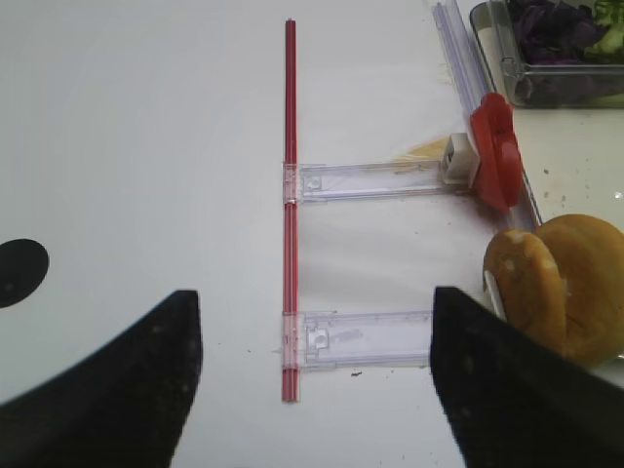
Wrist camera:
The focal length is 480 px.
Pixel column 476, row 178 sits 0.367m from the camera.
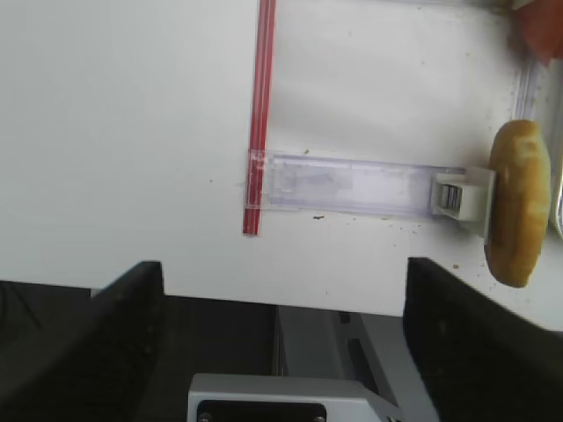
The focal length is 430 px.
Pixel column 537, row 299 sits 0.294m from the camera.
